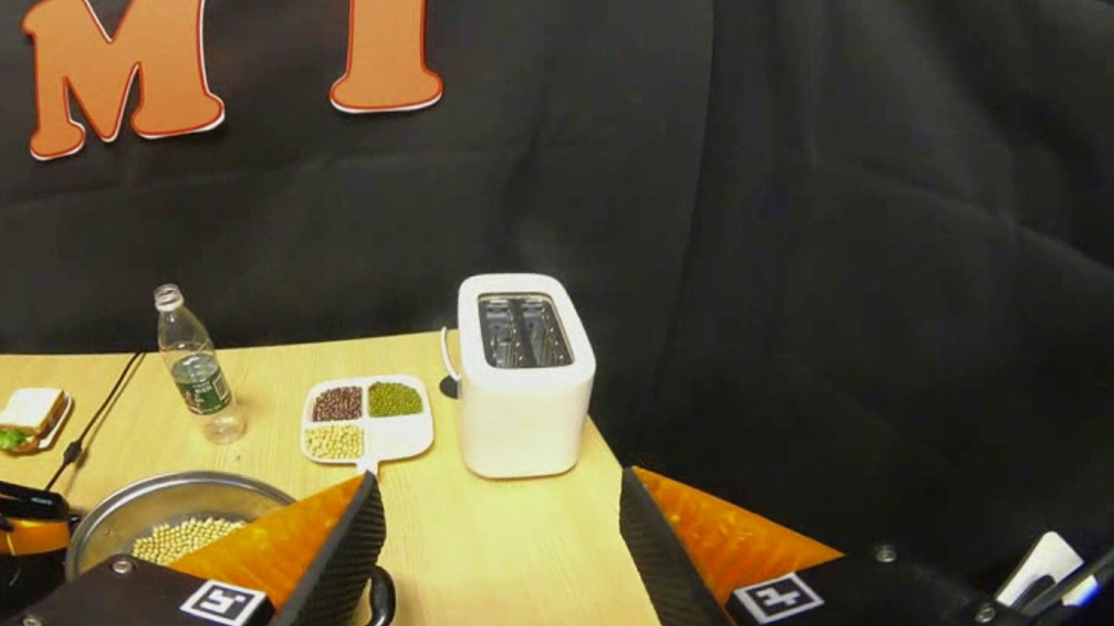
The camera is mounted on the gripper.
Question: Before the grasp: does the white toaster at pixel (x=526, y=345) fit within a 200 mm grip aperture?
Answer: yes

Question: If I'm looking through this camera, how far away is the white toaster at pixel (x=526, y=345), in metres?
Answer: 0.438 m

